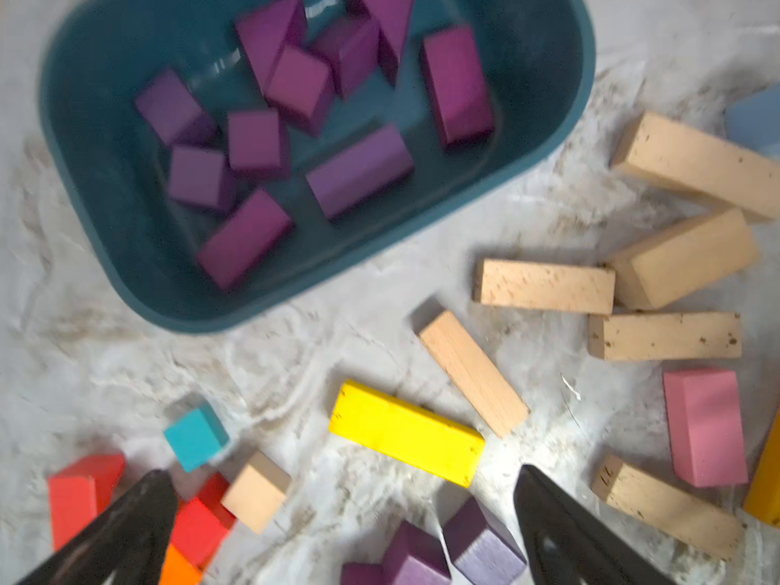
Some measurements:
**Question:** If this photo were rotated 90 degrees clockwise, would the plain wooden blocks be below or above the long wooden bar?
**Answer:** below

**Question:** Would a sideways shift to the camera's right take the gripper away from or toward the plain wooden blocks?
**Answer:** toward

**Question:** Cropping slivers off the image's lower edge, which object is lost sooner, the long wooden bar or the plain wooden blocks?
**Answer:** the long wooden bar

